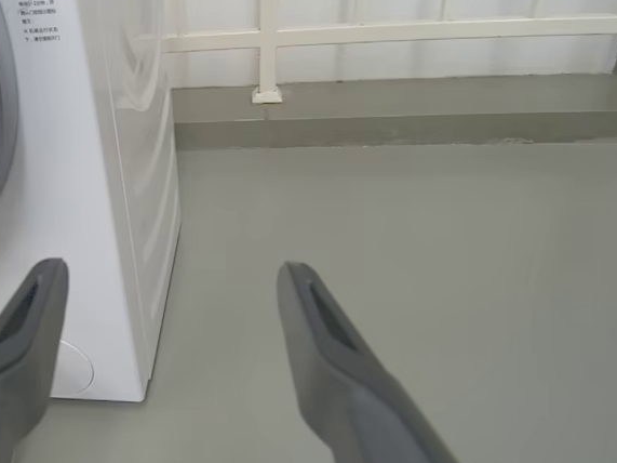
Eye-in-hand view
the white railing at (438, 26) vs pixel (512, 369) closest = pixel (512, 369)
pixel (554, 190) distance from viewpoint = 1068 mm
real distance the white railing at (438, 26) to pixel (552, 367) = 728 mm
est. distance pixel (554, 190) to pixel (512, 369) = 460 mm
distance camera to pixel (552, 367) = 725 mm
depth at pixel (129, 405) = 616 mm
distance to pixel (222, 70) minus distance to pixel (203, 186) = 166 mm
